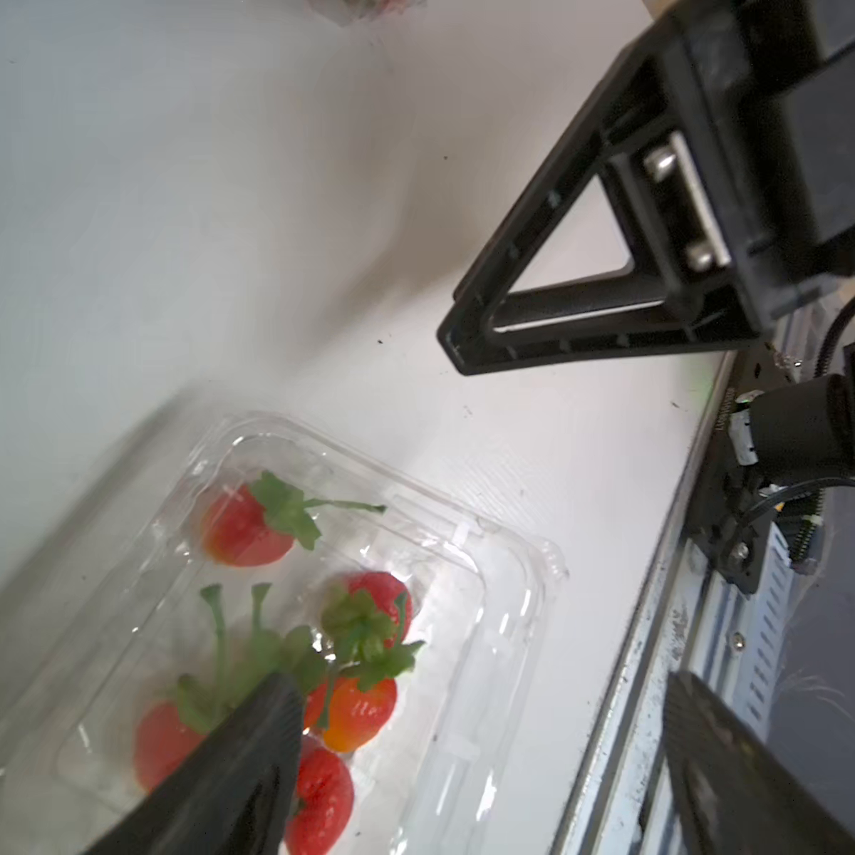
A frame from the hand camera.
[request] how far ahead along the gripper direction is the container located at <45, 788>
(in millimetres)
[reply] 5 millimetres
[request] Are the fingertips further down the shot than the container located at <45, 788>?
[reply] no
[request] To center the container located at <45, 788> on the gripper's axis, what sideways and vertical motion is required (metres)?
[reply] left by 0.110 metres, then down by 0.042 metres
